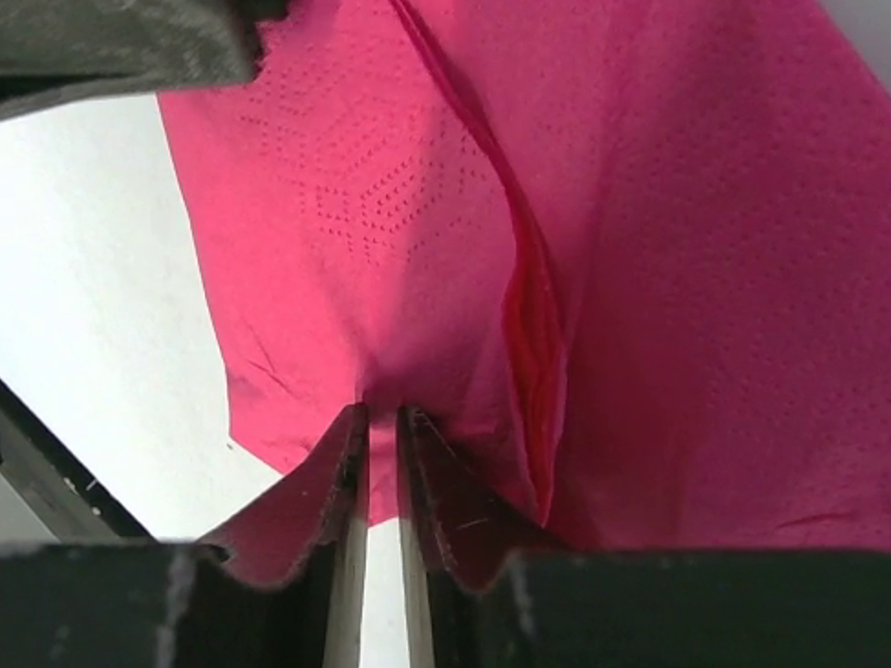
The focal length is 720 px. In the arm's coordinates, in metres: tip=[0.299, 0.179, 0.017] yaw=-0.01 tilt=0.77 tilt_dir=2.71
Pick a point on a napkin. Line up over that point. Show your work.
Napkin: pixel (674, 167)
Spot straight below the gripper: (400, 390)
Gap right in the picture ≈ 0.044 m
Gap up in the picture ≈ 0.059 m
Picture right, in the arm's axes = (cos(yaw), sin(yaw)) = (cos(-0.01), sin(-0.01)) = (1.000, -0.010)
Picture up, in the arm's axes = (-sin(yaw), cos(yaw)) = (0.010, 1.000)
Move = gap right × picture right + gap up × picture up = 0.044 × (1.000, -0.010) + 0.059 × (0.010, 1.000) = (0.045, 0.059) m
Goal = tip + move = (0.299, 0.179) + (0.045, 0.059) = (0.344, 0.238) m
Length of the move = √(0.045² + 0.059²) = 0.074 m
Already lined up (within 0.02 m)? 0.074 ≥ 0.02, so no
